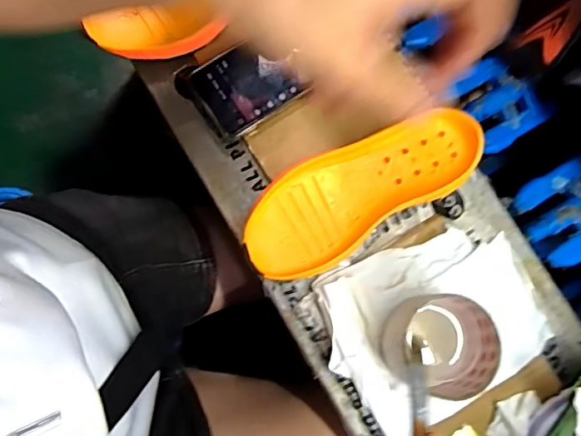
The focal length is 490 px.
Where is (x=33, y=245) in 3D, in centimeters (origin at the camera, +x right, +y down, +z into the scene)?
(-23.0, 2.4, 43.6)

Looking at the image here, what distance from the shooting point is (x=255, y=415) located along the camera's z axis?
20.07 inches

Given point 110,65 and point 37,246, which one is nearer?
point 37,246

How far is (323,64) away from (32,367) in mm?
222

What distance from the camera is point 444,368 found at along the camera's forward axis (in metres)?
0.406

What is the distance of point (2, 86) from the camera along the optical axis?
1.130 m

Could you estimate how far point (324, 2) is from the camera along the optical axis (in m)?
0.214

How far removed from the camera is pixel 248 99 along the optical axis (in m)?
0.458

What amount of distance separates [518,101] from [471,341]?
0.279 meters

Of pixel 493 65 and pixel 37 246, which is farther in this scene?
pixel 493 65

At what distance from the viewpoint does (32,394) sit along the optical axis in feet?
0.856

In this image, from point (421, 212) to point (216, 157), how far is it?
20.4 cm

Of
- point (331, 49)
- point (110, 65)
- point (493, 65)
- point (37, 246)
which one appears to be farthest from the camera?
point (110, 65)

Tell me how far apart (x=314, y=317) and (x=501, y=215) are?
20.9 centimetres

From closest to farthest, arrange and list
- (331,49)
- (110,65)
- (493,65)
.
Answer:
1. (331,49)
2. (493,65)
3. (110,65)

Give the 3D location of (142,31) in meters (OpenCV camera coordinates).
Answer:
(-0.136, -0.172, 0.447)

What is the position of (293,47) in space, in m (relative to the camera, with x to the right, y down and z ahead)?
(0.001, -0.081, 0.232)

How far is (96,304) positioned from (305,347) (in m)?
0.192

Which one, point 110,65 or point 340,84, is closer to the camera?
point 340,84

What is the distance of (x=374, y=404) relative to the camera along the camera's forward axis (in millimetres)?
423

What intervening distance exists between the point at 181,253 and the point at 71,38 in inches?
33.12

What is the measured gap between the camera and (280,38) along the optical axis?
0.229 metres

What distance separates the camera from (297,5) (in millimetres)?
214
